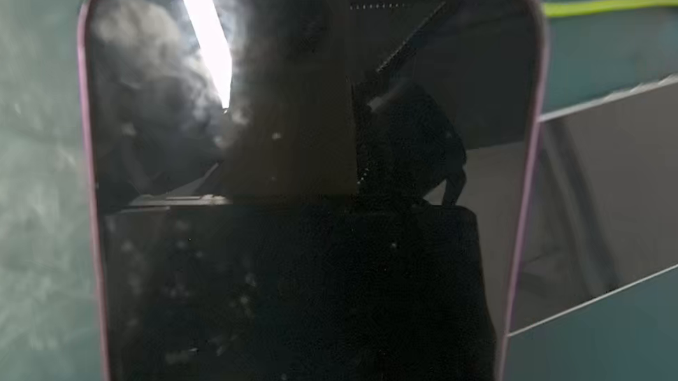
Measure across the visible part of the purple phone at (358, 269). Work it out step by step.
Real size ≈ 7.4 cm
Endpoints: (97, 269), (514, 269)
Apparent size = 514 − 97 = 417 px
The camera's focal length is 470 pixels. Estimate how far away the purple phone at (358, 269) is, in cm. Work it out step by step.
Distance = focal length × real size / apparent size = 470 × 7.4 / 417 = 8.3 cm
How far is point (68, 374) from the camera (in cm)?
14.5
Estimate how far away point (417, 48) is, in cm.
7.9
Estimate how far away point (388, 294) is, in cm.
8.4
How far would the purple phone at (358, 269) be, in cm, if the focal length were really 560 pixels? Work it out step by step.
Distance = focal length × real size / apparent size = 560 × 7.4 / 417 = 9.9 cm
